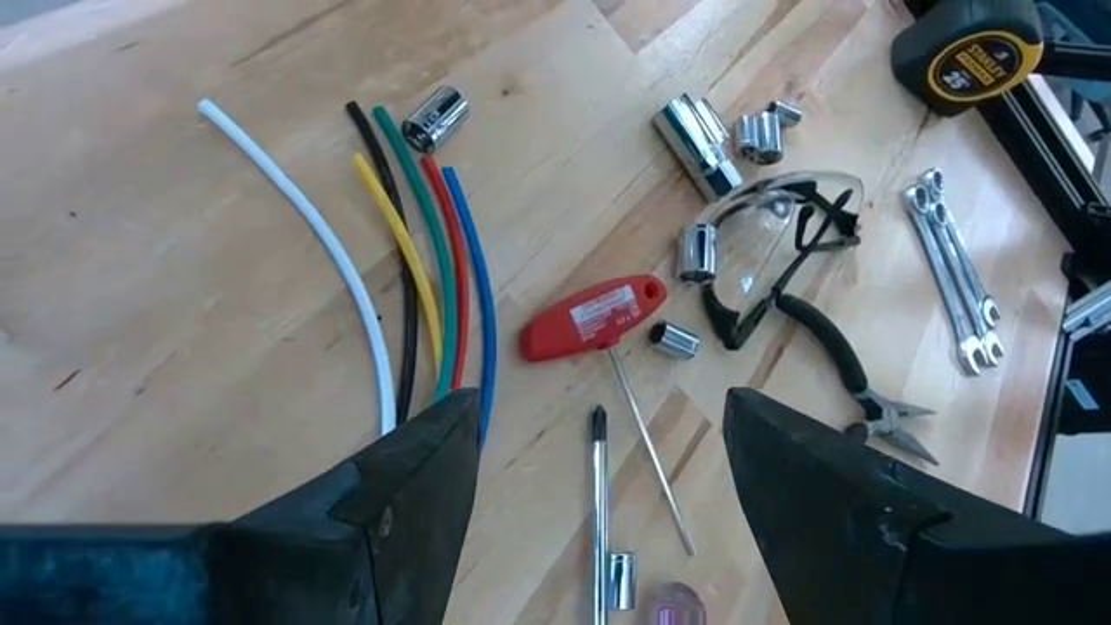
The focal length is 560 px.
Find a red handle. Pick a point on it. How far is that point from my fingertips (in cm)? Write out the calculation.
Where the fingertips would meet: at (611, 415), depth ≈ 11.0 cm
Red handle: at (584, 322), depth ≈ 23.4 cm
Ahead = object depth - fingertip depth = 23.4 - 11.0 = 12.4 cm
Right of the fingertips ≈ 0.0 cm
Down from the fingertips ≈ -1.7 cm
Total distance = √(ahead² + right² + down²) = √(12.4² + 0.0² + (-1.7)²) = 12.5 cm
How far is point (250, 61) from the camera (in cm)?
20.9
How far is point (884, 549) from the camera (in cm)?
6.3
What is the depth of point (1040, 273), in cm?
49.3
